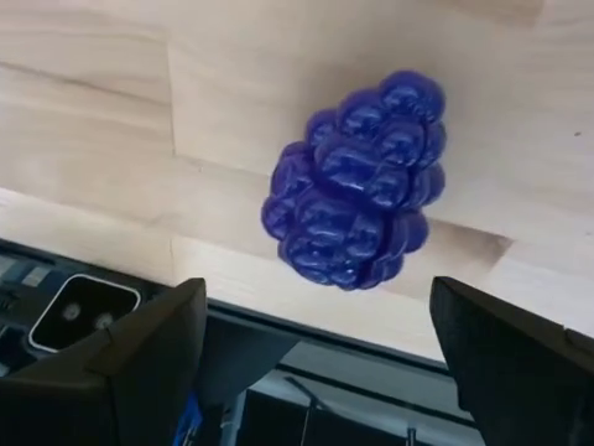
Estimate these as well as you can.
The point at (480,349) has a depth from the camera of 0.084 m.
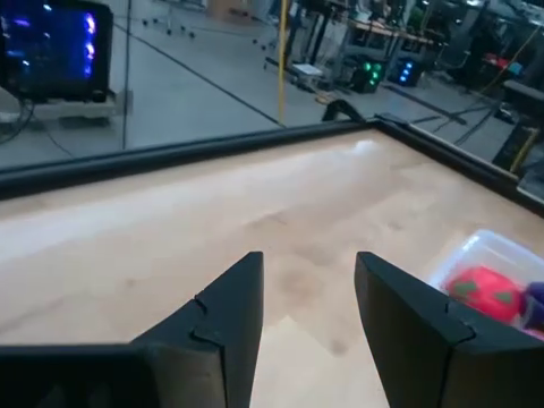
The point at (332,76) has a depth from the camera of 4.350 m.
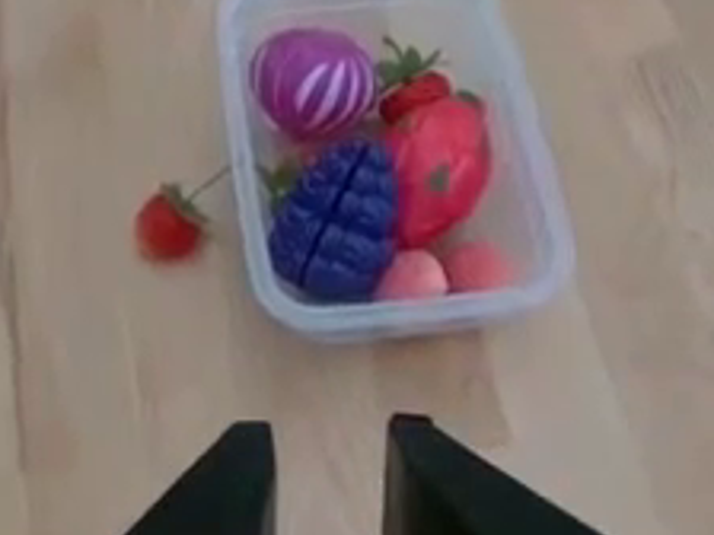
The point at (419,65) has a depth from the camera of 0.462 m.
